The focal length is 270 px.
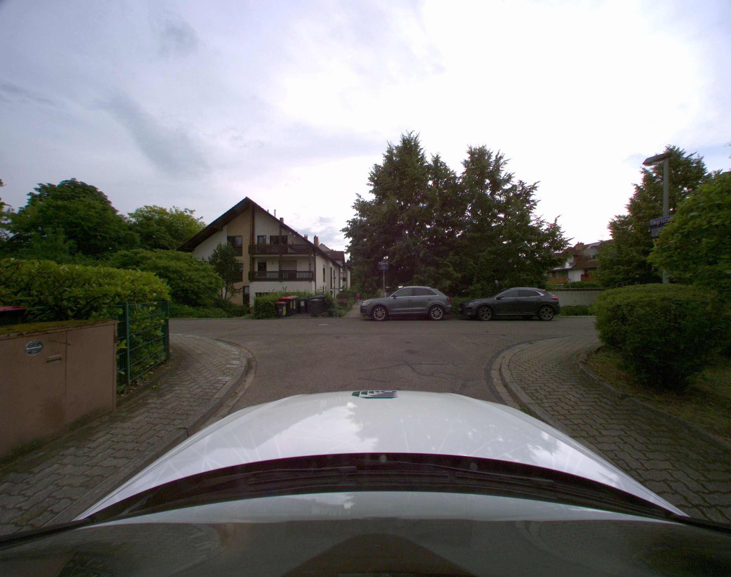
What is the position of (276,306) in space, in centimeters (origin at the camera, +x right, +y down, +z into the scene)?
(-528, 107, 1534)

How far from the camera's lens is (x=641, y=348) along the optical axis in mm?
3790

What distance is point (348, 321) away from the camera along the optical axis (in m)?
12.2

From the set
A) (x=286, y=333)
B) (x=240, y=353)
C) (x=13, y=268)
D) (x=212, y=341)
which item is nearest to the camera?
(x=13, y=268)

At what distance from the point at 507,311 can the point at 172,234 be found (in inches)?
1844

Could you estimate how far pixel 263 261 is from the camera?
30.2m

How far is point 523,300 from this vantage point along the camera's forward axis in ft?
39.5

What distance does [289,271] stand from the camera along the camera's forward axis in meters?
30.3

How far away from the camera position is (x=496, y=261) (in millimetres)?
16729

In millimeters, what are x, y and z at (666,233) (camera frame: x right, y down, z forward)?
(2893, -511, 2678)

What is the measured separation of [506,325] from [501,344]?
352 centimetres

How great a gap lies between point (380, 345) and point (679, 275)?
548 centimetres

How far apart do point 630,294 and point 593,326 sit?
0.67 metres

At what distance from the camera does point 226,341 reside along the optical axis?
27.9 feet

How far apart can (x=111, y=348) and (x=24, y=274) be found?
6.76 ft

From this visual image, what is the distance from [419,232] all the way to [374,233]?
120 inches

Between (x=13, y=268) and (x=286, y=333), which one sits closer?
(x=13, y=268)

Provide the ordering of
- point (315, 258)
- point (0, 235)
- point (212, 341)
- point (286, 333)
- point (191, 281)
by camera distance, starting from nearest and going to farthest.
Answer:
point (0, 235) < point (212, 341) < point (286, 333) < point (191, 281) < point (315, 258)

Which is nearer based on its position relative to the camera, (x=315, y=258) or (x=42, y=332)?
(x=42, y=332)

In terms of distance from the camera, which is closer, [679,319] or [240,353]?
[679,319]

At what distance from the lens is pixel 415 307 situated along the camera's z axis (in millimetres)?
12478

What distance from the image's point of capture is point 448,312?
12.6 meters

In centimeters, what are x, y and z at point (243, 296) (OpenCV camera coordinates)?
(-1406, 109, 3019)
